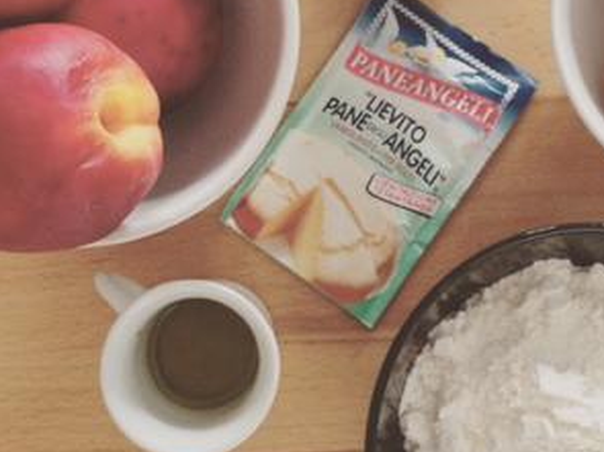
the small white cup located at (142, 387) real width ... 6 centimeters.
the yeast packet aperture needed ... 7 centimeters.
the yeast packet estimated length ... 11 centimeters.
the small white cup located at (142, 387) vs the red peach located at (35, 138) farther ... The small white cup.
